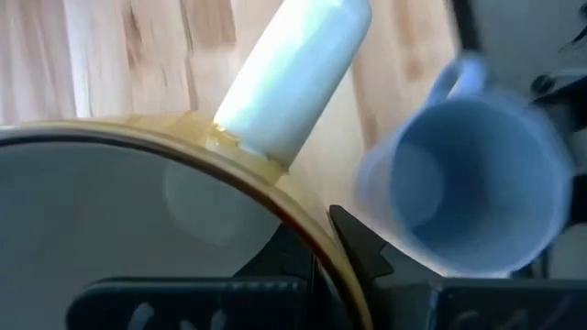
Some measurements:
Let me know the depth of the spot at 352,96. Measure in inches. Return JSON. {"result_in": 9.4}
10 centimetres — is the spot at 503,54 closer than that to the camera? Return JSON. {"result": false}
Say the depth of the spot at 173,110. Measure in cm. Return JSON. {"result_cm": 23.3}
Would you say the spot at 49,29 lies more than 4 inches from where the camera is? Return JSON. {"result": true}
